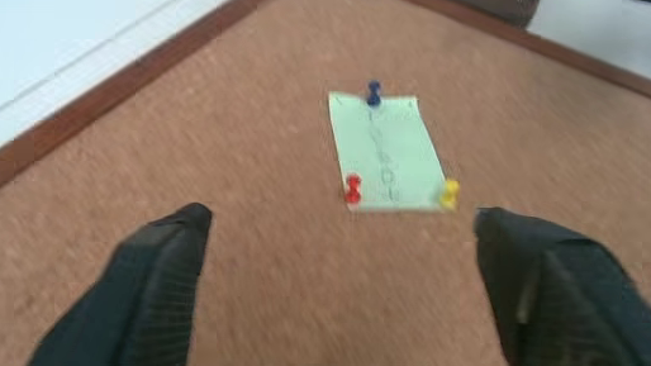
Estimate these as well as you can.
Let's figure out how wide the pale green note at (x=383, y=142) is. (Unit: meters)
Looks like 0.051m.
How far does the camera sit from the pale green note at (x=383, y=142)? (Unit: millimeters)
256mm, roughly.
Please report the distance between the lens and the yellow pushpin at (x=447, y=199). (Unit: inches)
I'd estimate 9.0in.
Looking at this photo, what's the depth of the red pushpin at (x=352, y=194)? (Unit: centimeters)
Somewhere near 22.7cm.
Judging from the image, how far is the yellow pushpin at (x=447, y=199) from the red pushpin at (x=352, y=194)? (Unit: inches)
It comes to 1.7in.
